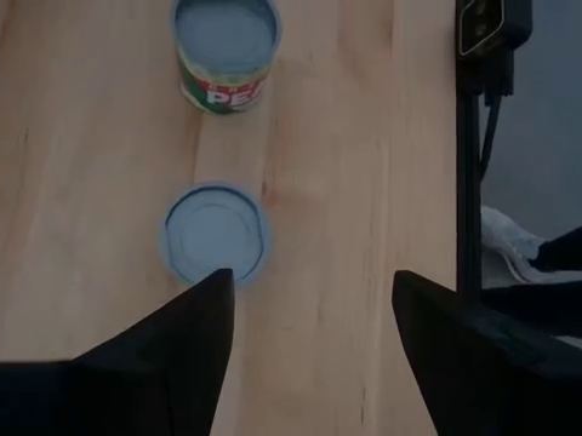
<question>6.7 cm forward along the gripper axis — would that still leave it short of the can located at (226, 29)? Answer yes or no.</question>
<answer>Yes</answer>
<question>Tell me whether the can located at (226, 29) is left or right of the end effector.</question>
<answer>Left</answer>
